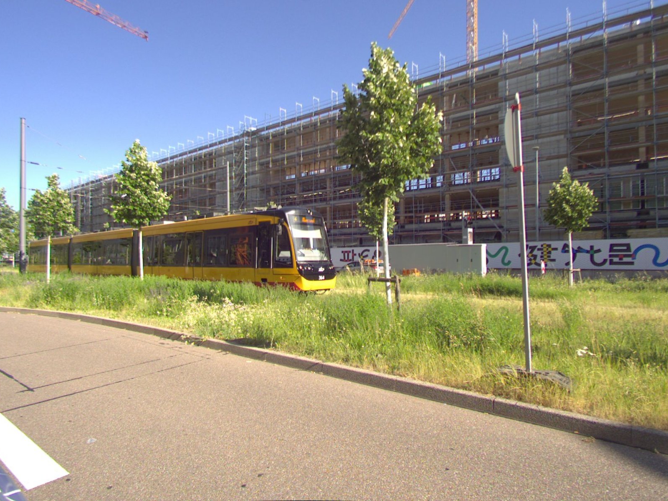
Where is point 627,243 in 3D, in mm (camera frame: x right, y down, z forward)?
(19498, -490, 29062)

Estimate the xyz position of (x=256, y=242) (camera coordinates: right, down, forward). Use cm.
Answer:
(-293, -29, 1560)

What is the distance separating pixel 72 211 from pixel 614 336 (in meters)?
23.0

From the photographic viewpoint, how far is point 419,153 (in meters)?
8.14

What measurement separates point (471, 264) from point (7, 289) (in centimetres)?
2237

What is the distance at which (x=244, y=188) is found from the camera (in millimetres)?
60561

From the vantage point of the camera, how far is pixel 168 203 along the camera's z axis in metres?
14.7

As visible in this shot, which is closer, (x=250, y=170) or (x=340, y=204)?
(x=340, y=204)

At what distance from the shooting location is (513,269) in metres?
34.1

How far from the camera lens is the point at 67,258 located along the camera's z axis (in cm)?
3001

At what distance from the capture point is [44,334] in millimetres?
7696

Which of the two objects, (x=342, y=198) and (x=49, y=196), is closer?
(x=49, y=196)

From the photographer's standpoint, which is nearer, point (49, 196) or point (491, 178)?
point (49, 196)

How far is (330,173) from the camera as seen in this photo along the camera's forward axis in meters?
52.3

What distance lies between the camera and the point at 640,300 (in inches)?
544

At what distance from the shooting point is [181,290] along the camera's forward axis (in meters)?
11.3

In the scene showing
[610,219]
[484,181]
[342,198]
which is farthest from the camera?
[342,198]

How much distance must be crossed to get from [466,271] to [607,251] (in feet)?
40.4

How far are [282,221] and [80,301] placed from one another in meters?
7.30

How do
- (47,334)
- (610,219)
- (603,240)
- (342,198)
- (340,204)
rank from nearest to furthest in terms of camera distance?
(47,334) < (603,240) < (610,219) < (340,204) < (342,198)

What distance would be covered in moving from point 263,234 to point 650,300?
1228 centimetres

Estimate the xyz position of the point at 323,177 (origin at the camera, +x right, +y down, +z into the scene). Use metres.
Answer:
(-1.46, -9.21, 54.08)

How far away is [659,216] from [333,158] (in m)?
35.8
